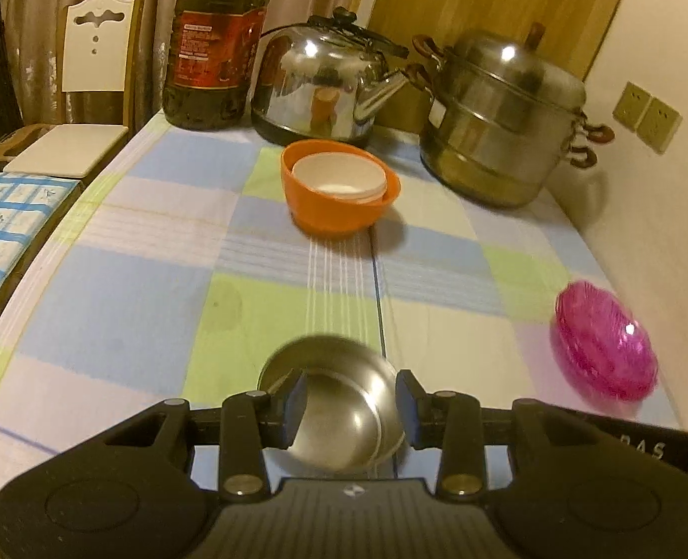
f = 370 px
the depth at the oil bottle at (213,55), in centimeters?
Depth: 47.7cm.
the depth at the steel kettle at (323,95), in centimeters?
Depth: 53.6cm.
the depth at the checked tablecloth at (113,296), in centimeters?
Depth: 31.3cm.
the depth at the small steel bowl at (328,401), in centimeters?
Depth: 30.1cm.
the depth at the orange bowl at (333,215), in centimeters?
Depth: 40.6cm.
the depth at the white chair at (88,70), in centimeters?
Depth: 102.7cm.
